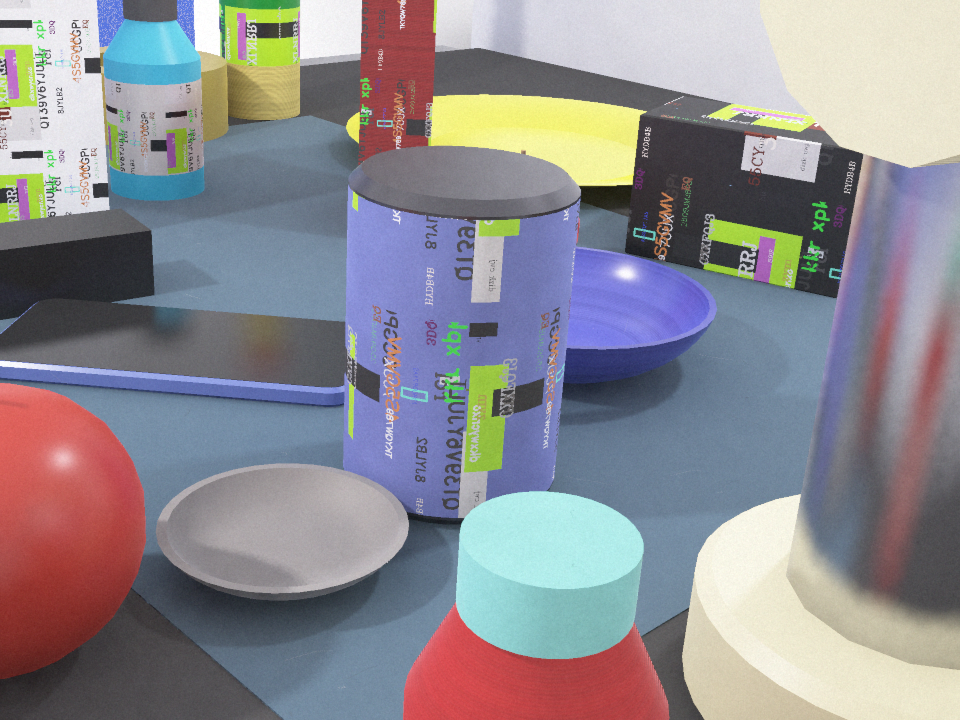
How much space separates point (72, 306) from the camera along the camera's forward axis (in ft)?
1.765

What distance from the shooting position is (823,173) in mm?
614

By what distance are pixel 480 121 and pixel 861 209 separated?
67.8cm

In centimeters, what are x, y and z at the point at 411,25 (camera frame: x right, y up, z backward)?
(-3.5, 17.1, -63.1)

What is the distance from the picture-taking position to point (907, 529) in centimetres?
28.2

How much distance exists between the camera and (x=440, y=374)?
378 mm

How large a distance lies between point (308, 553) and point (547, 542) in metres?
0.189

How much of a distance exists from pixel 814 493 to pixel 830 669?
0.141 ft

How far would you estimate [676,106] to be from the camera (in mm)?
675

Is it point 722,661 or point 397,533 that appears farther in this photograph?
point 397,533

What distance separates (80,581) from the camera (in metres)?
0.298

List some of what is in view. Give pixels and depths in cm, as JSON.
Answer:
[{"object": "phone", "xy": [177, 352], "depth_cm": 49.9}, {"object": "bowl", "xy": [282, 530], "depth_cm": 38.7}]

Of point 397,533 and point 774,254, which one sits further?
point 774,254

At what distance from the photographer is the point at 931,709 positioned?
0.906ft

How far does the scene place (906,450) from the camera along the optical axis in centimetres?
27.6

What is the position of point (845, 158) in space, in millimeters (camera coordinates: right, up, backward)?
(180, 99, -607)

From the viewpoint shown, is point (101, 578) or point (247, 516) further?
point (247, 516)

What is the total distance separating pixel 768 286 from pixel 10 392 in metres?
0.429
